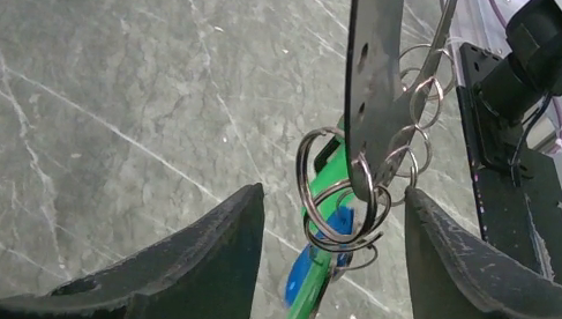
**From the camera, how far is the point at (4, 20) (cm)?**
In camera coordinates, the point at (4, 20) has a depth of 40.7 centimeters.

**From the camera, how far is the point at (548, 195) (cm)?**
In camera coordinates, the point at (548, 195) has a depth of 51.7 centimeters.

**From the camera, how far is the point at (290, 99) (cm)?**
In camera coordinates, the point at (290, 99) has a depth of 46.4 centimeters.

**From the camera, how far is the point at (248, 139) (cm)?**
In camera coordinates, the point at (248, 139) has a depth of 42.3 centimeters.

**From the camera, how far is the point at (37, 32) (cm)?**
In camera coordinates, the point at (37, 32) has a depth of 41.0 centimeters.

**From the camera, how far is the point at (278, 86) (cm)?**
In camera coordinates, the point at (278, 86) has a depth of 47.0 centimeters.

